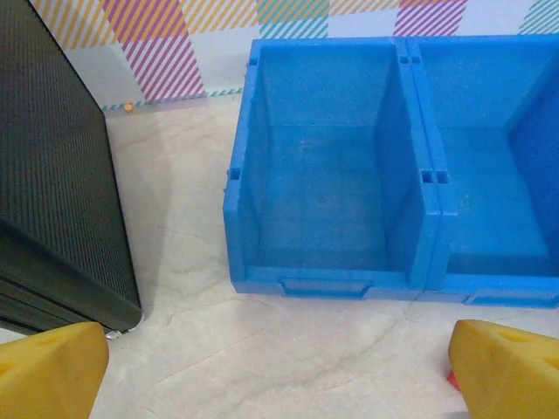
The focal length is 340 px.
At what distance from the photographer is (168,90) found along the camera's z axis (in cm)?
48.3

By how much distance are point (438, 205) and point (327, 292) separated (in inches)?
4.43

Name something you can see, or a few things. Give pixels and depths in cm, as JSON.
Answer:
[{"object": "black case", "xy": [53, 192], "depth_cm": 22.5}]

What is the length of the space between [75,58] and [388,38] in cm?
37.6

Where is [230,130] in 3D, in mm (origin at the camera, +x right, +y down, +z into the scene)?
(-57, -103, 439)

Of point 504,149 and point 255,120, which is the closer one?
point 255,120

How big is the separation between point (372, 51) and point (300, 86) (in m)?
0.084

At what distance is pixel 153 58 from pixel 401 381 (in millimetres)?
457

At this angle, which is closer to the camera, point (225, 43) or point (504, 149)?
point (504, 149)

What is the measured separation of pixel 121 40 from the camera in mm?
417

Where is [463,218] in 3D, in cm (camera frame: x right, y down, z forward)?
(19.3, 0.8, 34.9)

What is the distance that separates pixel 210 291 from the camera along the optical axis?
33.2 cm

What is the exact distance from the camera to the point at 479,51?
0.331m

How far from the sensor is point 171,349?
1.004ft

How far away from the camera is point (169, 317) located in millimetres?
321

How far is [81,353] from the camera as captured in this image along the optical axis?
8.2 centimetres

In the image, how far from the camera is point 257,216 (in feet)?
1.098

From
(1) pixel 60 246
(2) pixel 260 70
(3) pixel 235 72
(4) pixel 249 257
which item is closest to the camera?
(1) pixel 60 246
